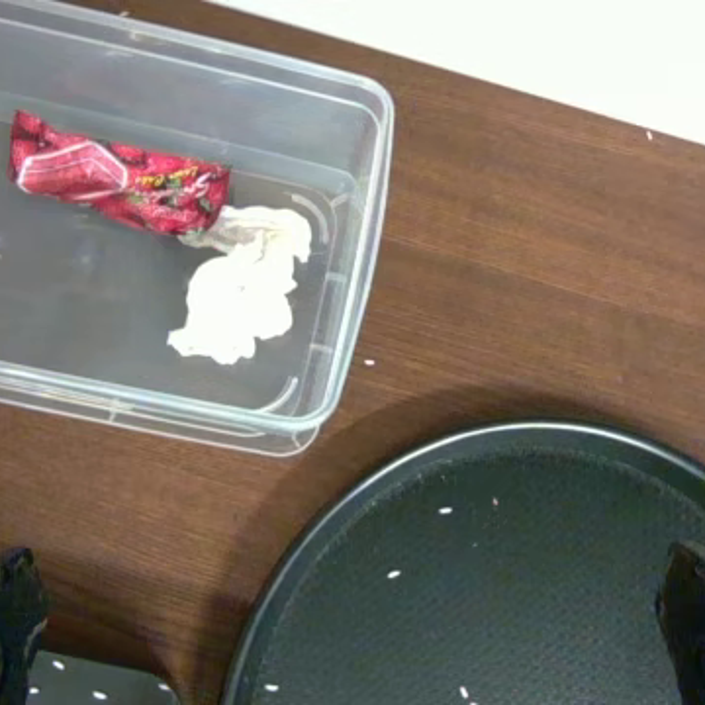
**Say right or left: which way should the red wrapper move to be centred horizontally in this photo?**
Right.

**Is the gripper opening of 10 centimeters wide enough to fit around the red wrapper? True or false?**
True.

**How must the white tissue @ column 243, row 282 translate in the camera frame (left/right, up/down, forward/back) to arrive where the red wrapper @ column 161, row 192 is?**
5.3 centimeters left, 5.6 centimeters up and 1.8 centimeters forward.

